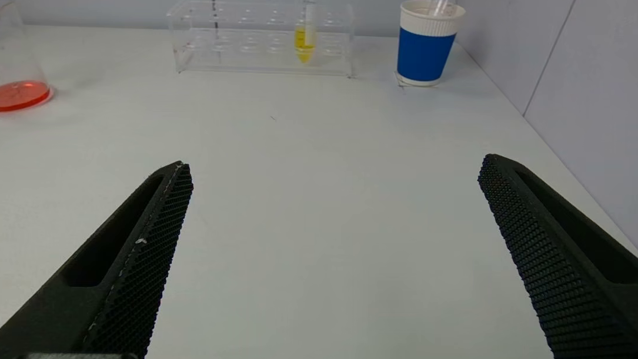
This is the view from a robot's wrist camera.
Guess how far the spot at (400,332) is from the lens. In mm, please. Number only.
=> 233
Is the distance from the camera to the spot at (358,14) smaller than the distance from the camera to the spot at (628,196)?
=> No
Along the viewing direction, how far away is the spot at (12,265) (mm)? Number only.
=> 253
